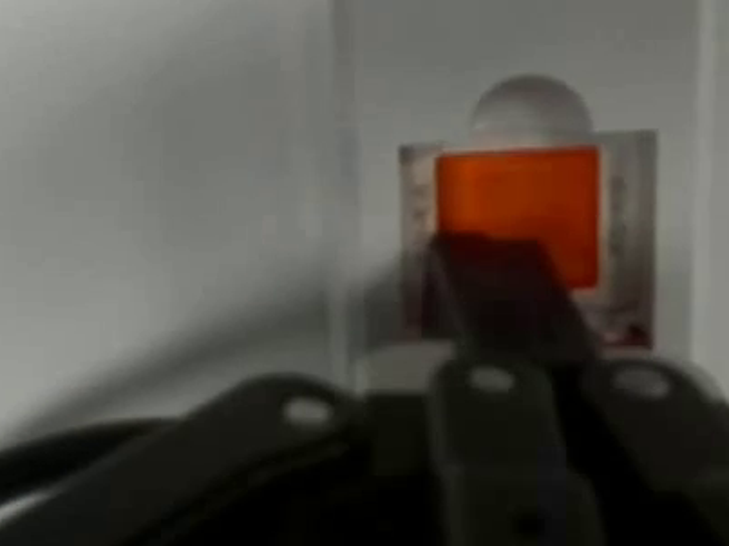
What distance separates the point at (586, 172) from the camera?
~18.9 cm
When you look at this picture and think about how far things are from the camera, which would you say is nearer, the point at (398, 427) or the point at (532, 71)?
The point at (398, 427)
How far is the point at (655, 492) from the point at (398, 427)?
~2.7 cm
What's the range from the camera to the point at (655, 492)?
~11.4 cm
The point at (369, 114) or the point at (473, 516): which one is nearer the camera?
The point at (473, 516)
